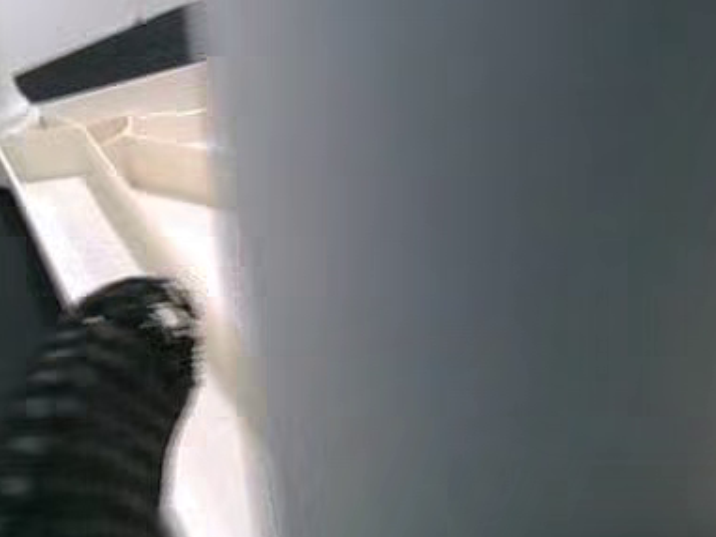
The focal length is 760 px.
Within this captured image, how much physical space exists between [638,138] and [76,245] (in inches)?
12.84

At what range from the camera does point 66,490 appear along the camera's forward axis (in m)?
0.072

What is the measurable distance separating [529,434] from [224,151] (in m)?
0.032

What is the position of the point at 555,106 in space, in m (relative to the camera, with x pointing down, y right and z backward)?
(-0.010, 0.012, -0.045)

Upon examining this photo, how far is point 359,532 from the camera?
67mm

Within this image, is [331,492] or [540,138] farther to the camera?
[331,492]

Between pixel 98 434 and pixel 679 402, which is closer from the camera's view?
pixel 679 402

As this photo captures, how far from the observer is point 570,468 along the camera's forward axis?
59mm

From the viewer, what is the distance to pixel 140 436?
0.269 ft

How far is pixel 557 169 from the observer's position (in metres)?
0.047

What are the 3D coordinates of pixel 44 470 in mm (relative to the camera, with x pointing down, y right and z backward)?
(19, -30, -72)

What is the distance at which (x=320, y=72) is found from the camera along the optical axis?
4.9 cm

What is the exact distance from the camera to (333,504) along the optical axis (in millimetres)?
68

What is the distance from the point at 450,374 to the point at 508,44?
2.4 centimetres

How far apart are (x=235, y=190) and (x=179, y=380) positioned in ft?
0.126

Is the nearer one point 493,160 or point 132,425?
point 493,160

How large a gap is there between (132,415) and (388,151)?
4.8 centimetres

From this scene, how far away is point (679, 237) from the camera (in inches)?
1.94

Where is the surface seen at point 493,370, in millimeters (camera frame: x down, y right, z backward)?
(7, 10, -55)

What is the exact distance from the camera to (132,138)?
1.306 feet
